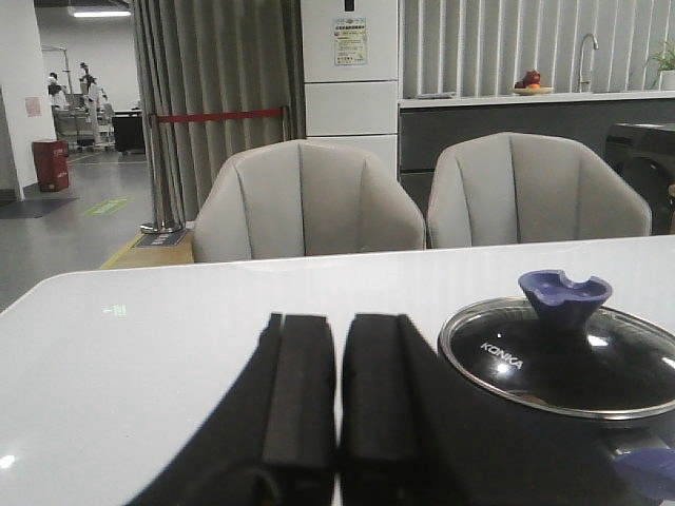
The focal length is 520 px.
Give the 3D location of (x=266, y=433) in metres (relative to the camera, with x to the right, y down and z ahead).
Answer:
(-0.010, 0.029, 0.074)

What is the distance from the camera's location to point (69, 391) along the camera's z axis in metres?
0.506

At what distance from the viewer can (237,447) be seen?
7.0 cm

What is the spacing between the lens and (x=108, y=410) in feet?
1.554

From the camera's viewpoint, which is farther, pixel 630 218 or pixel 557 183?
pixel 557 183

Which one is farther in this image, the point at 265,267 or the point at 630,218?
the point at 630,218

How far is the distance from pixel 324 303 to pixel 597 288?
39.1 centimetres

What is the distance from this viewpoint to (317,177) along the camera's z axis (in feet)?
3.837

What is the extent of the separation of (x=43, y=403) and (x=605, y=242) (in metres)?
0.867

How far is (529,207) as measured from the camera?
1.205 metres

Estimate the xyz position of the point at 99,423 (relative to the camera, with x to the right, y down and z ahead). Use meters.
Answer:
(-0.209, 0.170, 0.456)

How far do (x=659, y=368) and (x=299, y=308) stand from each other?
43.1cm

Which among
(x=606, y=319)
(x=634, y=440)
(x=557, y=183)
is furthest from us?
(x=557, y=183)

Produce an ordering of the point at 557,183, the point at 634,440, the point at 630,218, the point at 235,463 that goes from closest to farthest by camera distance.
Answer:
1. the point at 235,463
2. the point at 634,440
3. the point at 630,218
4. the point at 557,183

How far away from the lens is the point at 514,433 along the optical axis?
2.83 inches

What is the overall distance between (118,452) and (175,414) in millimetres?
58

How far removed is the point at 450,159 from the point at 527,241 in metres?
0.264

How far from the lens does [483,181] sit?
3.905 ft

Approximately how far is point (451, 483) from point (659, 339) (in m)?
0.386

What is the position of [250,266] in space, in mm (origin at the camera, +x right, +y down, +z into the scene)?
(-144, 60, 843)

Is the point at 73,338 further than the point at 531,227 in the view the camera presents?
No

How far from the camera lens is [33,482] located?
1.270 feet

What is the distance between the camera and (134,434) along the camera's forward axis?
0.439 meters
